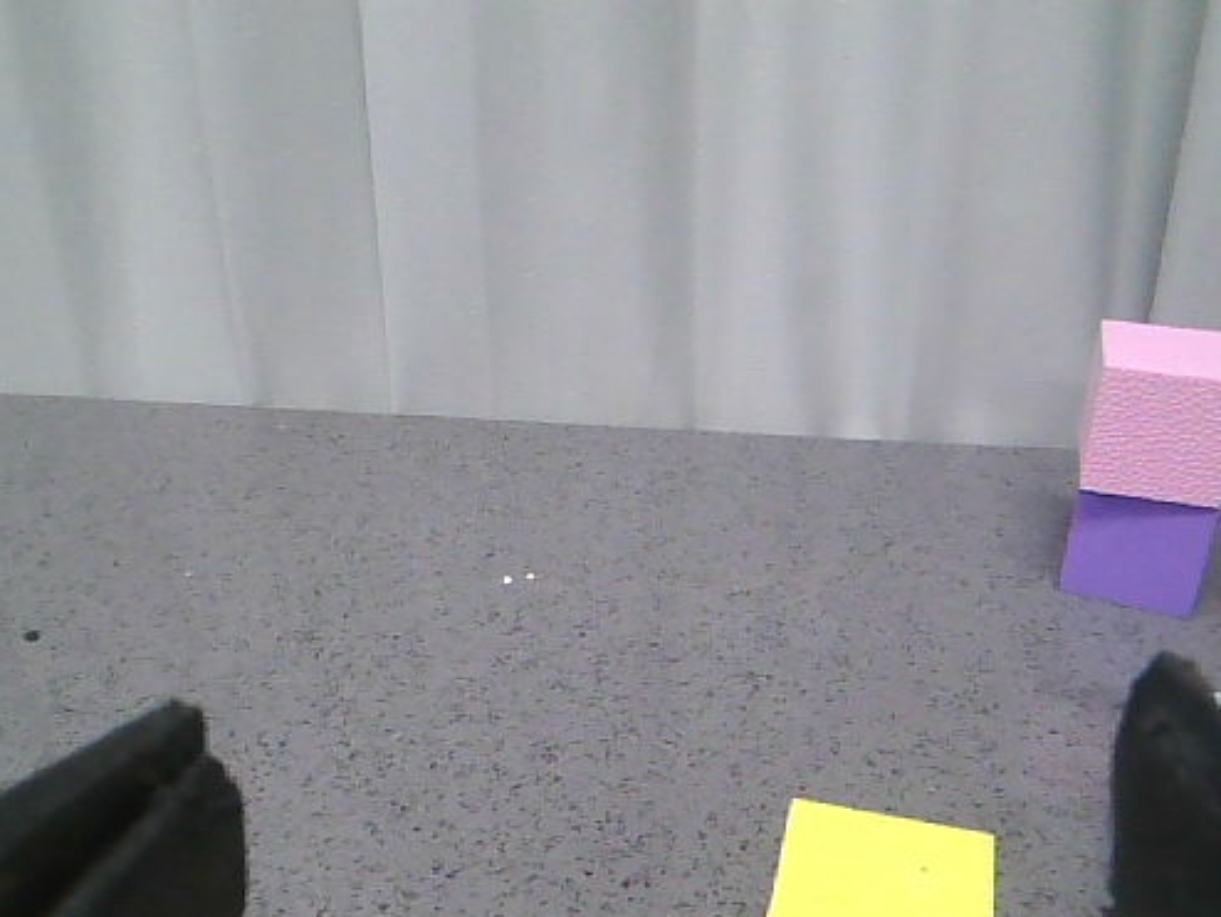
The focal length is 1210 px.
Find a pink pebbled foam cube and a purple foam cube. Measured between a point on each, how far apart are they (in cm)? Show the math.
Pink pebbled foam cube: at (1170, 389), depth ≈ 51.7 cm
Purple foam cube: at (1138, 554), depth ≈ 56.1 cm
Difference in the image plane ≈ 7.1 cm
Depth difference = 56.1 - 51.7 = 4.4 cm
Straight-line distance = √(difference in the image plane² + depth difference²) = √(7.1² + 4.4²) = 8.4 cm
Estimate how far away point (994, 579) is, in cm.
59.5
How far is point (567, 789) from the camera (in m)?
0.45
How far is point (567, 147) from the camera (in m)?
0.66
